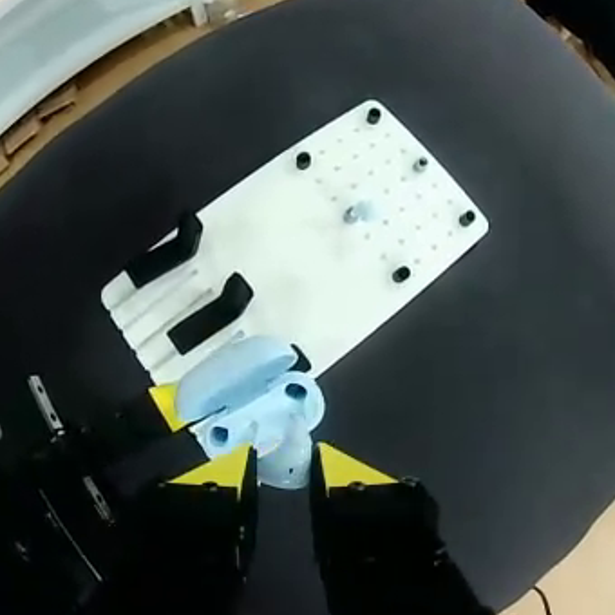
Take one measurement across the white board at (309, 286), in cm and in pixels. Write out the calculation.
Actual size ~ 15.8 cm
Edges: (233, 188), (355, 344)
Apparent size = sqrt((355 - 233)**2 + (344 - 188)**2) = 198 px
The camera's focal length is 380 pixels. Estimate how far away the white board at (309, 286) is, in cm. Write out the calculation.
Distance from the camera = focal length * actual size / apparent size = 380 * 15.8 / 198 = 30.3 cm
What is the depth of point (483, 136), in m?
0.31
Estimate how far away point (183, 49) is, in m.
0.32
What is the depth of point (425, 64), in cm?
32.4
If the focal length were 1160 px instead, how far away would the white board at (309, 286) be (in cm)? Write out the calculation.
Distance from the camera = focal length * actual size / apparent size = 1160 * 15.8 / 198 = 92.6 cm
